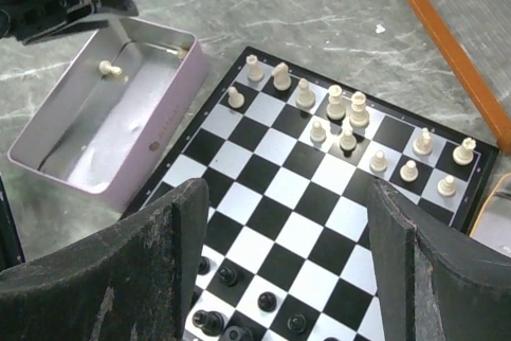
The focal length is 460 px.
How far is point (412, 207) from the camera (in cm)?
11.1
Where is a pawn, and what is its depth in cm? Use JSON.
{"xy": [235, 99], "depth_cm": 46.5}
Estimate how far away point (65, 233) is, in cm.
43.8
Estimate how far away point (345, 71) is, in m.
0.50
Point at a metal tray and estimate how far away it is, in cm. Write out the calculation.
Pixel: (92, 142)
Endpoints: (62, 185), (173, 29)
Size in pixels = sqrt((173 - 62)^2 + (185 - 29)^2) = 191 px
Real size ≈ 20.2 cm
Depth = focal length * real size / size in pixels = 460 * 20.2 / 191 = 48.6 cm
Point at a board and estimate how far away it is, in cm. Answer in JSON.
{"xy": [288, 247], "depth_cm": 39.7}
